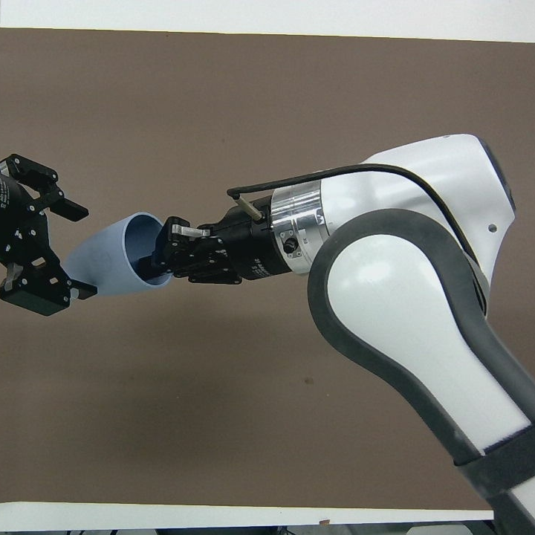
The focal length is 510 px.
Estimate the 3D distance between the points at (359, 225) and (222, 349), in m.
0.553
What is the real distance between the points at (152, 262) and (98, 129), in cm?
43.4
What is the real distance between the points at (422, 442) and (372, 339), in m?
0.626
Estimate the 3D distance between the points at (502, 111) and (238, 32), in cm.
47.9
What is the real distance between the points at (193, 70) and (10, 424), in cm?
66.8
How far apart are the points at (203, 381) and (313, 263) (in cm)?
54.2
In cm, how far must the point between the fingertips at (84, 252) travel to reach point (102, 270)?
4.7
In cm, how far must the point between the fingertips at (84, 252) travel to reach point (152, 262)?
7.4
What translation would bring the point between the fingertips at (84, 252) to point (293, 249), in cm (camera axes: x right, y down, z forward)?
20.7, 0.1, -11.1
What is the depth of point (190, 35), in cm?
88.3
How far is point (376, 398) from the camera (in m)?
0.838
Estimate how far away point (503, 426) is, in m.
0.272
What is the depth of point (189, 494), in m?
0.816
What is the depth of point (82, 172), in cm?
87.2
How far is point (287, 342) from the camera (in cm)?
84.3
